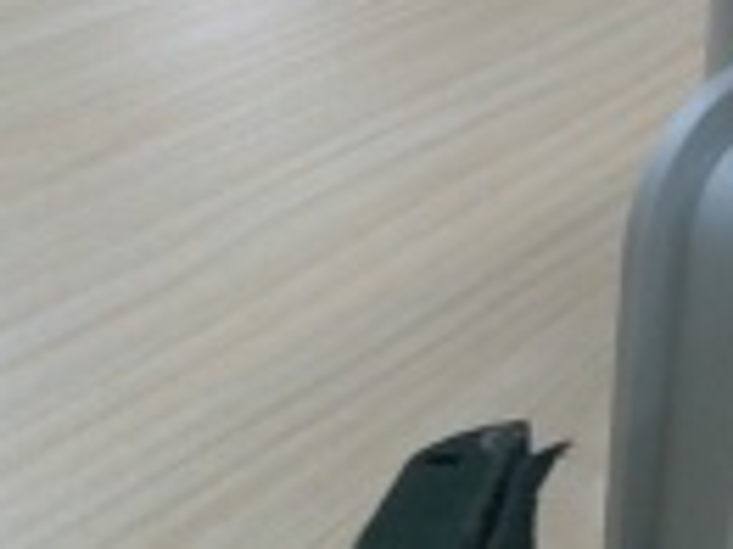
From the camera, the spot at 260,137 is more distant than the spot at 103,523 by 10.1 cm.
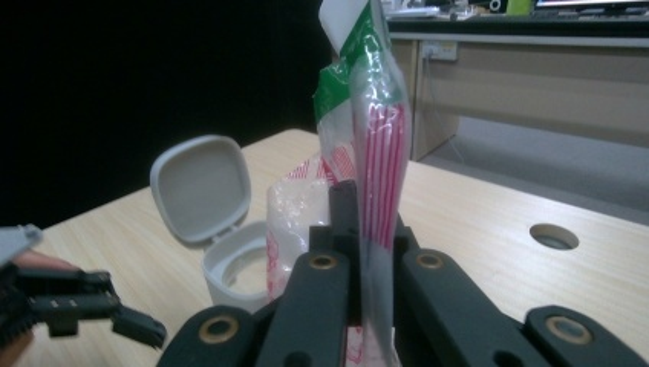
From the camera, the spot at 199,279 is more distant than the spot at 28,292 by 15.1 cm.
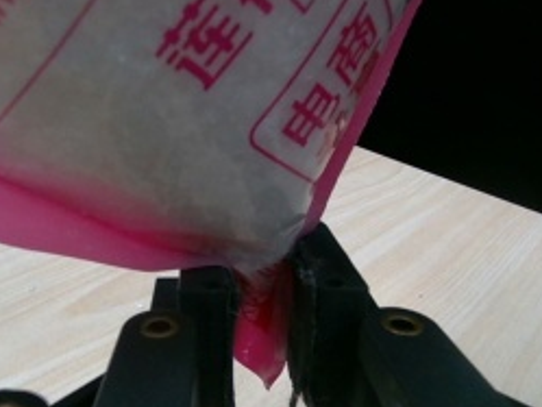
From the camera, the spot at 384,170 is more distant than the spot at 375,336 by 27.4 cm.
